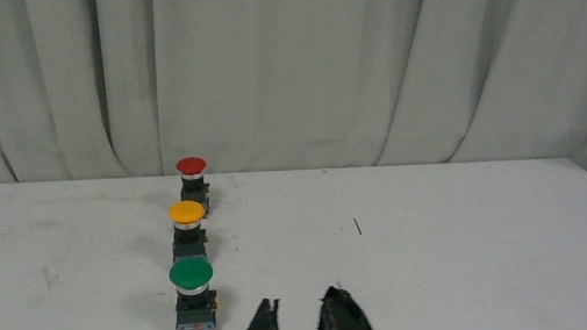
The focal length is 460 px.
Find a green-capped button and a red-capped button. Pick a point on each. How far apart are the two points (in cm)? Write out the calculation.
Green-capped button: pixel (190, 273), depth ≈ 40.4 cm
Red-capped button: pixel (190, 165), depth ≈ 58.7 cm
Difference in the image plane ≈ 11.1 cm
Depth difference = 58.7 − 40.4 = 18.3 cm
Distance = √(difference in the image plane² + depth difference²) = √(11.1² + 18.3²) = 21.4 cm
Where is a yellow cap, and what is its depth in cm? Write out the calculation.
Position in the image: (185, 212)
Opposite edges: (169, 212), (203, 212)
Apparent size = 203 − 169 = 34 px
Physical size ≈ 3.7 cm
Depth = focal length × physical size ÷ apparent size = 460 × 3.7 ÷ 34 = 50.1 cm
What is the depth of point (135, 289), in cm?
50.3
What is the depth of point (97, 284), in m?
0.512
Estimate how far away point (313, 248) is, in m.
0.557
